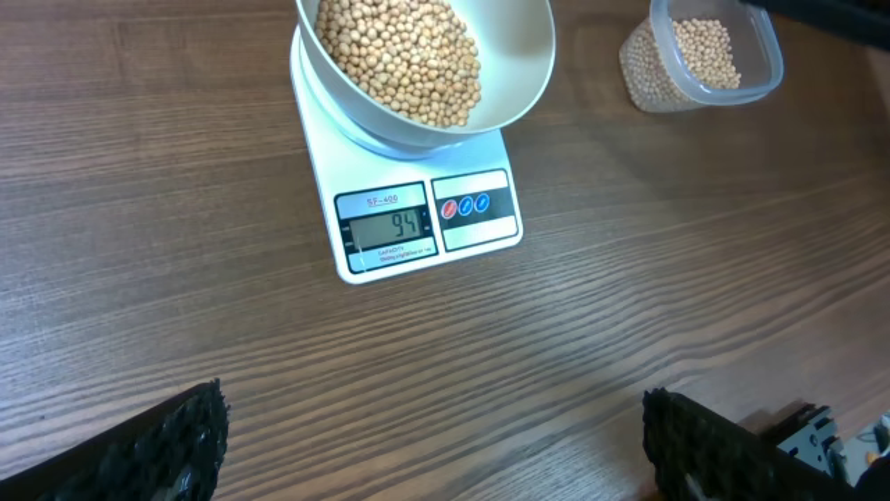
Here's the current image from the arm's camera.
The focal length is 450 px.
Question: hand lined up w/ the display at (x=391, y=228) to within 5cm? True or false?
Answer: False

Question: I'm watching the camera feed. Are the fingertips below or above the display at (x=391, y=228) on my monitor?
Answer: Below

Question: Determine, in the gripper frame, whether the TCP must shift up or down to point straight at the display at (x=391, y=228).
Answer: Down

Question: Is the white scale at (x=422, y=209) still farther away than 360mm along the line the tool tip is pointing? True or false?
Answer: False

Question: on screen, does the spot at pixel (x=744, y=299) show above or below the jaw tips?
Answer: Above

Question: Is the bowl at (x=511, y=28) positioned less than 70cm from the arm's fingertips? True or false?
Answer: True

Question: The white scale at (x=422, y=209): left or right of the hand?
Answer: Left

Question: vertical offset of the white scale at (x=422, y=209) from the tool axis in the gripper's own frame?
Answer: Down by 4.5cm

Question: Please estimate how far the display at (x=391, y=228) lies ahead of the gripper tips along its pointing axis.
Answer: About 22.1cm

